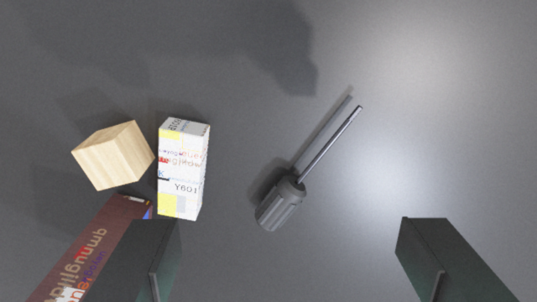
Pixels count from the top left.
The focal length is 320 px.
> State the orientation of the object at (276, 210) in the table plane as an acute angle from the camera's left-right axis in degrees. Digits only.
58
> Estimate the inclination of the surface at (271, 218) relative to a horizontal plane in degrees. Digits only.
7
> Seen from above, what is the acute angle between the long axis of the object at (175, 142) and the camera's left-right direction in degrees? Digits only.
80
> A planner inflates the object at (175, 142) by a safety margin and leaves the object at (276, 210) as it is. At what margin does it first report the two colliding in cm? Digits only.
4
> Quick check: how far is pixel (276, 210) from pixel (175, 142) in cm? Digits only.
8
